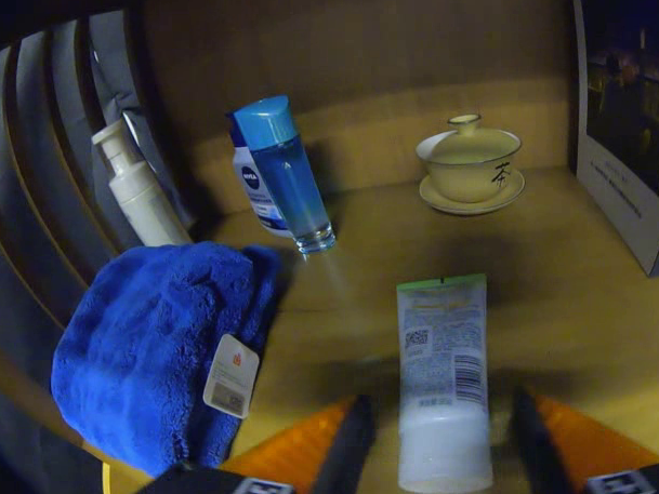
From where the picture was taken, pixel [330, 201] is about 37 centimetres away.
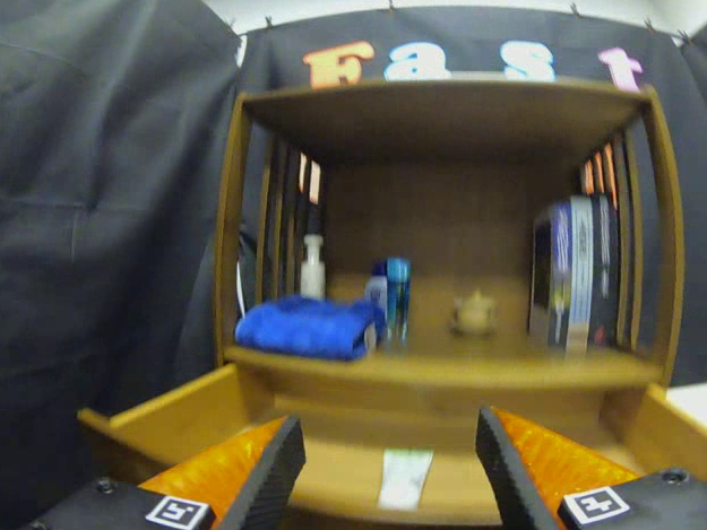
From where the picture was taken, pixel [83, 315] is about 70 centimetres away.
